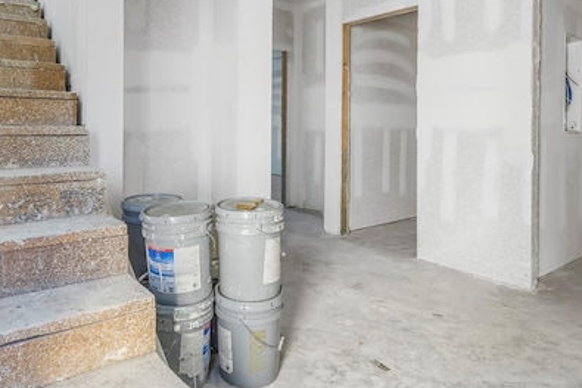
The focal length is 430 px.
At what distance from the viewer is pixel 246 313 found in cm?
192

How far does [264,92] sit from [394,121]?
2640 mm

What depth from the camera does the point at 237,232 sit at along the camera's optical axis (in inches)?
74.5

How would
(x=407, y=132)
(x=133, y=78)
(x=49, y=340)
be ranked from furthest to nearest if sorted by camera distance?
(x=407, y=132)
(x=133, y=78)
(x=49, y=340)

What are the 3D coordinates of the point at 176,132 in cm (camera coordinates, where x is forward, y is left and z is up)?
(298, 82, 44)

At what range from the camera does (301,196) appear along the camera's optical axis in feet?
19.8

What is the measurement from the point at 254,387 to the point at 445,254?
2212mm

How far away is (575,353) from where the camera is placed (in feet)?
7.84

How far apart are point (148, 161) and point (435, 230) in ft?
7.71

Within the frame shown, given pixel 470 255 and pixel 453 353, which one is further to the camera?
pixel 470 255

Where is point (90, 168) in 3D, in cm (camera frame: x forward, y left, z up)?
(181, 88, 11)

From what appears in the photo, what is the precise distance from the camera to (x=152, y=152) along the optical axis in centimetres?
293

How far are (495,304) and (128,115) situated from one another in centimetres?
268

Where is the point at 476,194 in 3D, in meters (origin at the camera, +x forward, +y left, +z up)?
(3.43, -1.37, 0.01)

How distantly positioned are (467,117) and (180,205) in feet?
7.89

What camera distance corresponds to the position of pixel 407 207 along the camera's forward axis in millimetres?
5421

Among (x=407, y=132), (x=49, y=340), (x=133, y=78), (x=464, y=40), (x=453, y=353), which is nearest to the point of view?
(x=49, y=340)

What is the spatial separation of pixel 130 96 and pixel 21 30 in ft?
2.68

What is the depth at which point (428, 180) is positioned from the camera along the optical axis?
12.3 ft

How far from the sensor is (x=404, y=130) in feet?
17.4

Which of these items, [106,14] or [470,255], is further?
[470,255]

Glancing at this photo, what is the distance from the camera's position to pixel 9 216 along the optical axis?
1538 millimetres
